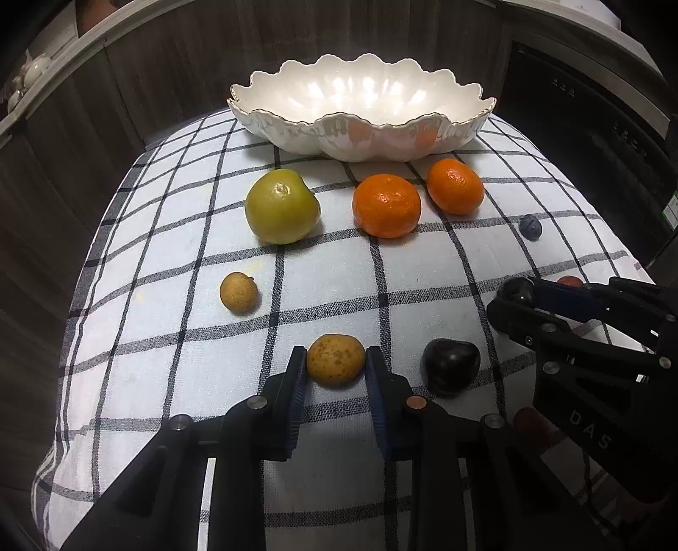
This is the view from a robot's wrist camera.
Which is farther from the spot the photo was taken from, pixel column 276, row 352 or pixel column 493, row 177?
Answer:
pixel column 493, row 177
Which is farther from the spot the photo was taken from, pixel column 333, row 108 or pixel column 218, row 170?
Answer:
pixel column 333, row 108
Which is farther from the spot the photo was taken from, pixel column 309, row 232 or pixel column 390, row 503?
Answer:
pixel column 309, row 232
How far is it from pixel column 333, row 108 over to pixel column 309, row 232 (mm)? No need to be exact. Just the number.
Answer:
229
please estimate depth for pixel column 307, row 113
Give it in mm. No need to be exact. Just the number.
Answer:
275
